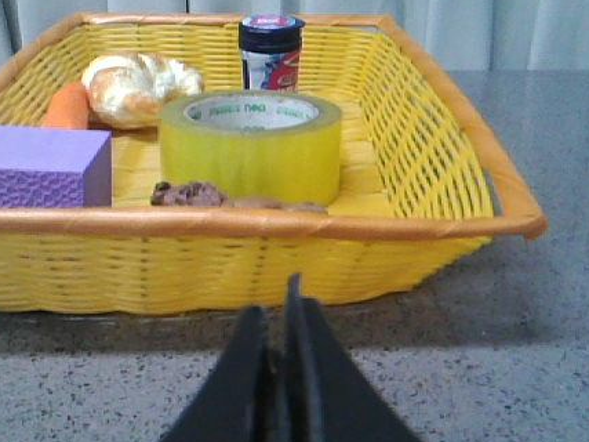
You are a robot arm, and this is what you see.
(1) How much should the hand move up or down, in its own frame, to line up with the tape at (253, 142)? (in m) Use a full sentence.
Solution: The up/down offset of the tape at (253, 142) from the tool axis, in the end effector's frame, is 0.04 m down.
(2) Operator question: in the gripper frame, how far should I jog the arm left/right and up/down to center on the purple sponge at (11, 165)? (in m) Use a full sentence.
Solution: To center the purple sponge at (11, 165) on the tool axis, the gripper moves 0.11 m to the left and 0.03 m down.
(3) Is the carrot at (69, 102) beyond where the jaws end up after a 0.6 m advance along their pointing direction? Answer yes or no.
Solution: no
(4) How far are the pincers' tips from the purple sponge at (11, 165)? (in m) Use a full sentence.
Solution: Distance from the claw tips to the purple sponge at (11, 165) is estimated at 0.20 m.
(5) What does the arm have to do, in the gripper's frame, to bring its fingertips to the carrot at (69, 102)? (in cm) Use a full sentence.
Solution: The fingertips will meet the carrot at (69, 102) after a gripper-frame move of 14 cm to the left, 5 cm down and 35 cm forward.
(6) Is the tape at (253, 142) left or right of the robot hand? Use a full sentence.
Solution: To reach the tape at (253, 142), the hand has to go left.
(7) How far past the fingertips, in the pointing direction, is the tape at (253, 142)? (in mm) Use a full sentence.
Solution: Counting only the direction the gripper points, the tape at (253, 142) is ahead of the jaw tips by 245 mm.
